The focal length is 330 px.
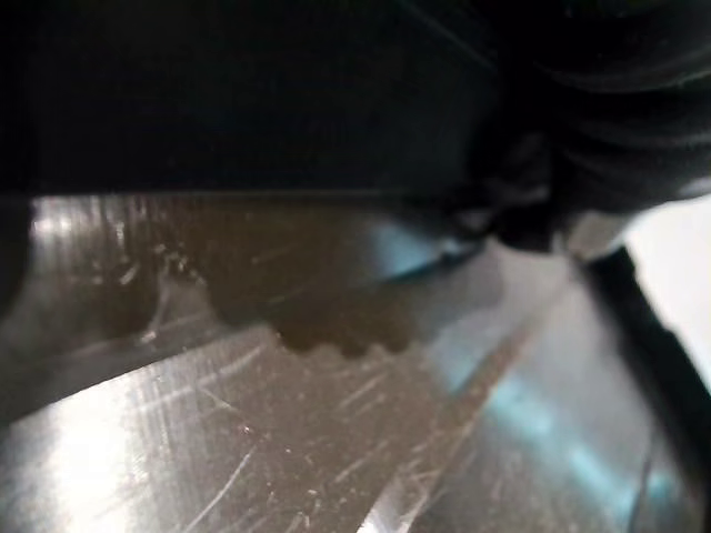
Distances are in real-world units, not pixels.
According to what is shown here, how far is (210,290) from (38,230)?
3.5cm

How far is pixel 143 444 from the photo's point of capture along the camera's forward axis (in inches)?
2.74

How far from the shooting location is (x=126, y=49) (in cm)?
6.8

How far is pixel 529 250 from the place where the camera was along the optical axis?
0.147 meters

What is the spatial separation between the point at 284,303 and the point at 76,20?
0.072 metres

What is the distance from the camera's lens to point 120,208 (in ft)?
0.254

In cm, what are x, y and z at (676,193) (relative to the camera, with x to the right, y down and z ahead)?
(9.2, -2.5, 10.0)

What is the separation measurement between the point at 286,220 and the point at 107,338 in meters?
0.053

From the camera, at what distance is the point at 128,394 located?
0.071 m

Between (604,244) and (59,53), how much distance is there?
0.539 ft

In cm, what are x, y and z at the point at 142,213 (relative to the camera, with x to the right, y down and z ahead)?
(-5.3, -1.5, 8.0)

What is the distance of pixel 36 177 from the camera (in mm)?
67

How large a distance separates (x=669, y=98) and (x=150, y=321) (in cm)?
12.4

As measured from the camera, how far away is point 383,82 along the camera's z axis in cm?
10.4

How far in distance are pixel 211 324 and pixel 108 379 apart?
0.023 m

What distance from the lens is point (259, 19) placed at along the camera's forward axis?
0.244ft

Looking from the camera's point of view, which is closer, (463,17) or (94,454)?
(94,454)

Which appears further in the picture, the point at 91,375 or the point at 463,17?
the point at 463,17

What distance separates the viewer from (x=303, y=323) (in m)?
0.098

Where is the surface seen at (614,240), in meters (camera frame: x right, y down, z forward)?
(0.093, -0.014, 0.127)

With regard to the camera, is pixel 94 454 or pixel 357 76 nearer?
pixel 94 454
